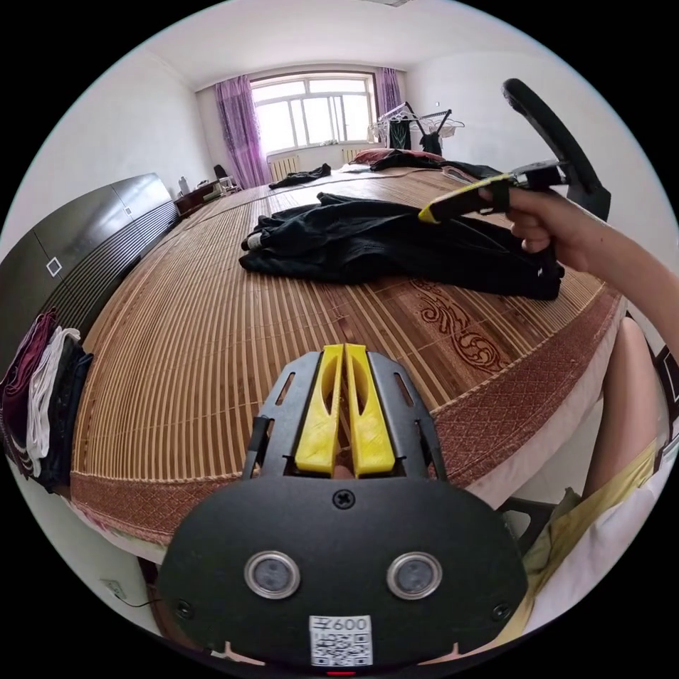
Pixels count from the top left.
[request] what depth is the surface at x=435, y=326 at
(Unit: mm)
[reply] About 212 mm.
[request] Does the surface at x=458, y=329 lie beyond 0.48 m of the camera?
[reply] No.
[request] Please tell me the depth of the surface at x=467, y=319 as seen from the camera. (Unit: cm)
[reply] 21.2 cm.
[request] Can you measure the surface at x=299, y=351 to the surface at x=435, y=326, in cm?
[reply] ~15.4 cm
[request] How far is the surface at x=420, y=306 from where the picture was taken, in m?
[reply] 0.235 m or so.
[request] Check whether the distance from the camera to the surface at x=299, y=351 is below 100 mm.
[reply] No.
